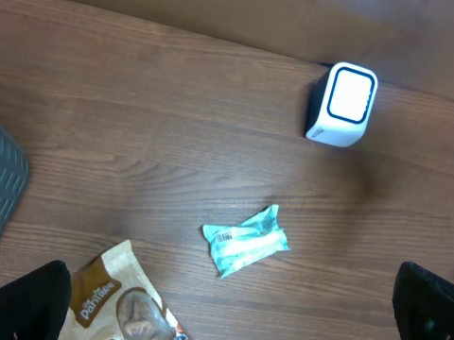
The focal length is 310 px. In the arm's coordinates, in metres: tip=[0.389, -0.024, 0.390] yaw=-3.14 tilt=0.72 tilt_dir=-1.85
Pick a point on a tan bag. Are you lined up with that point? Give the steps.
Tan bag: pixel (117, 310)
Where the gripper would land if it went straight down: (165, 249)
Gap right in the picture ≈ -0.061 m
Gap up in the picture ≈ -0.078 m
Picture right, in the arm's axes = (cos(yaw), sin(yaw)) = (cos(-3.14), sin(-3.14)) = (-1.000, -0.002)
Picture up, in the arm's axes = (-sin(yaw), cos(yaw)) = (0.002, -1.000)
Move = gap right * picture right + gap up * picture up = -0.061 * (-1.000, -0.002) + (-0.078) * (0.002, -1.000) = (0.061, 0.078) m
Goal = tip + move = (0.389, -0.024) + (0.061, 0.078) = (0.450, 0.054) m
Length of the move = sqrt(0.061^2 + 0.078^2) = 0.099 m
Lined up (within 0.02 m)? 0.099 >= 0.02, so no
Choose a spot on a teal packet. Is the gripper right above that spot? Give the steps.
Teal packet: pixel (246, 242)
Where the gripper would land if it went straight down: (165, 249)
Gap right in the picture ≈ 0.124 m
Gap up in the picture ≈ 0.013 m
Picture right, in the arm's axes = (cos(yaw), sin(yaw)) = (cos(-3.14), sin(-3.14)) = (-1.000, -0.002)
Picture up, in the arm's axes = (-sin(yaw), cos(yaw)) = (0.002, -1.000)
Move = gap right * picture right + gap up * picture up = 0.124 * (-1.000, -0.002) + 0.013 * (0.002, -1.000) = (-0.124, -0.013) m
Goal = tip + move = (0.389, -0.024) + (-0.124, -0.013) = (0.265, -0.037) m
Length of the move = sqrt((-0.124)^2 + (-0.013)^2) = 0.125 m
Lined up (within 0.02 m)? 0.125 >= 0.02, so no
